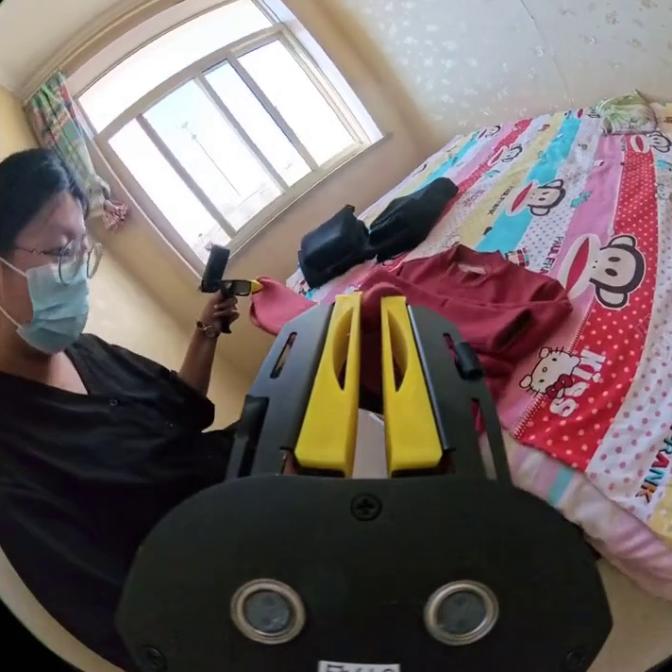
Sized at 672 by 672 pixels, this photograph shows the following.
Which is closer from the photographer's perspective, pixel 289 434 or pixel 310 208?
pixel 289 434

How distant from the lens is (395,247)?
0.803 meters

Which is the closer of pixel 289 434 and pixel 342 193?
pixel 289 434

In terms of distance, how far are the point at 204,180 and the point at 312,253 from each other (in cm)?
121.4

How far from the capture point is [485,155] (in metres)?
0.926

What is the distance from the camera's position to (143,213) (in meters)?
1.307

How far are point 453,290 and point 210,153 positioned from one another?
6.038 feet

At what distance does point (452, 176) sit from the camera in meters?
0.986

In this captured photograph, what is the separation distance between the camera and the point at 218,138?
1.408 metres

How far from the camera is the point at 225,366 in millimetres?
1753

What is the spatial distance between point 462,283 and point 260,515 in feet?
1.752

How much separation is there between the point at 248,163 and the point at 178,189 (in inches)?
20.19

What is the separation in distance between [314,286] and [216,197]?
3.824ft

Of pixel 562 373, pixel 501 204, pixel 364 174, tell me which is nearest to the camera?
pixel 562 373

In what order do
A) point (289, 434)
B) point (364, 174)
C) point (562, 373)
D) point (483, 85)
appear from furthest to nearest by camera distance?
1. point (364, 174)
2. point (483, 85)
3. point (562, 373)
4. point (289, 434)

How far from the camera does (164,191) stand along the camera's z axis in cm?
140.4

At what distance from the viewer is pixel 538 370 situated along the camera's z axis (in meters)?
0.300

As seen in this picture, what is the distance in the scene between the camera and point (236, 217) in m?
1.645

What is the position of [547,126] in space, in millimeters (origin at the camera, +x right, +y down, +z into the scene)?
(969, -950, 709)

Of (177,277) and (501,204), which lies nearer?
(501,204)

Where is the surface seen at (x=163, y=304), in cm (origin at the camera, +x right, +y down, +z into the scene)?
(-112.1, -17.4, 152.4)

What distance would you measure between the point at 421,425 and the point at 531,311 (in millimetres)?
378

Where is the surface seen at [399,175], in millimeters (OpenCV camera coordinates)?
(464, -1211, 1721)
